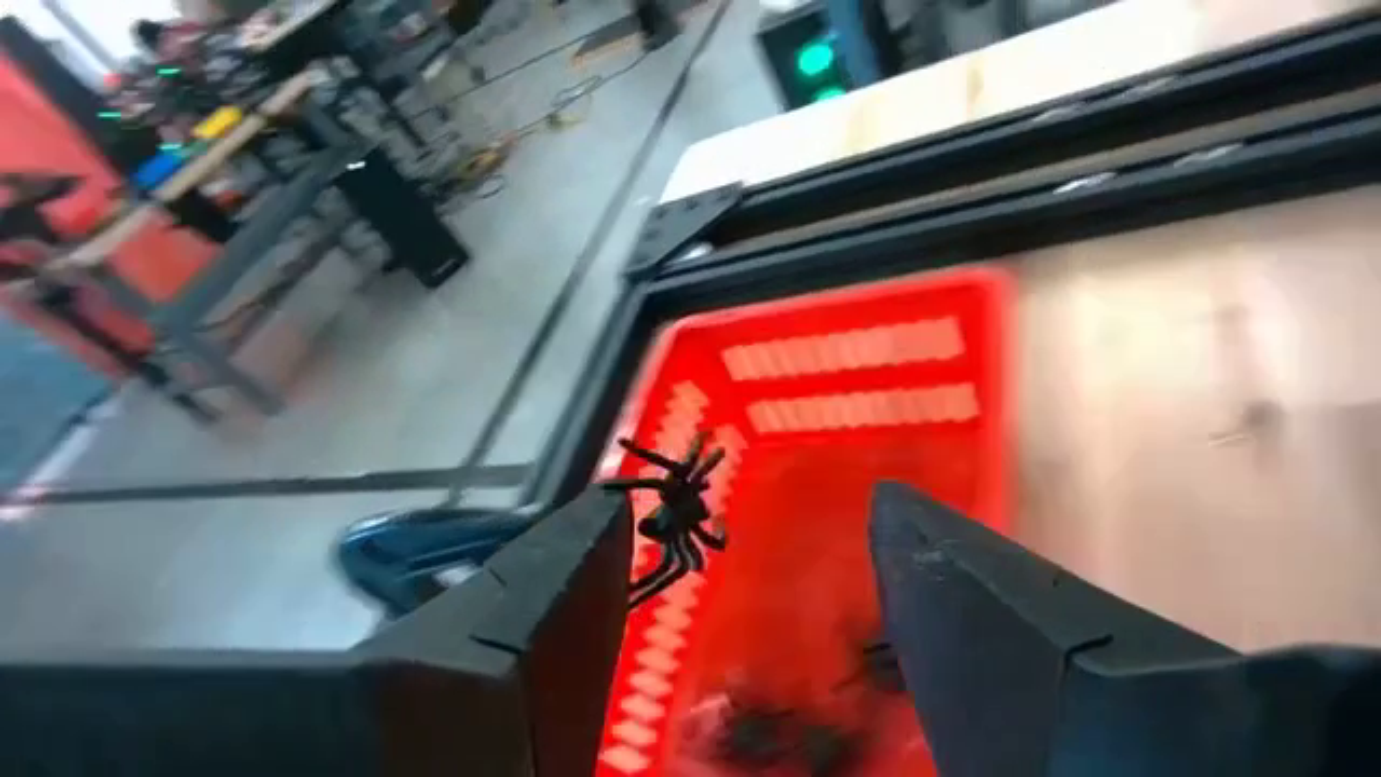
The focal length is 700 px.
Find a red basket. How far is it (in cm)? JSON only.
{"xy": [842, 385], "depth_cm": 23.5}
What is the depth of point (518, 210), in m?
3.034
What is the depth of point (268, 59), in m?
3.044
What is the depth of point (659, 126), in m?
2.890
